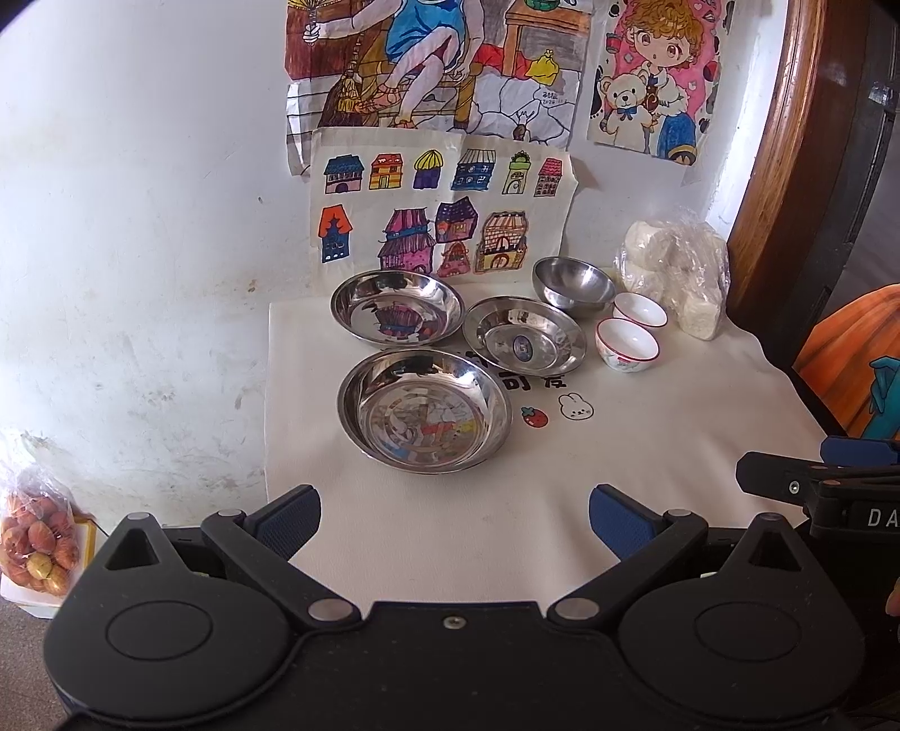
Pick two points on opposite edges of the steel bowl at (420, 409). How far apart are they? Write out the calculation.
True size ≈ 16.0 cm
Edges: (338, 410), (511, 410)
Size in the image = 511 − 338 = 173 px
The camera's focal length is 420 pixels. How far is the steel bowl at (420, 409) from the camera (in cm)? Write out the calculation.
Distance = focal length × true size / size in the image = 420 × 16.0 / 173 = 38.8 cm
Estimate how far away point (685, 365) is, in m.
0.528
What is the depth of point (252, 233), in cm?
45.3
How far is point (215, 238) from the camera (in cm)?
43.8
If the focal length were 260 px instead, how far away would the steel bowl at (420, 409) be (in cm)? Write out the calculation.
Distance = focal length × true size / size in the image = 260 × 16.0 / 173 = 24.0 cm
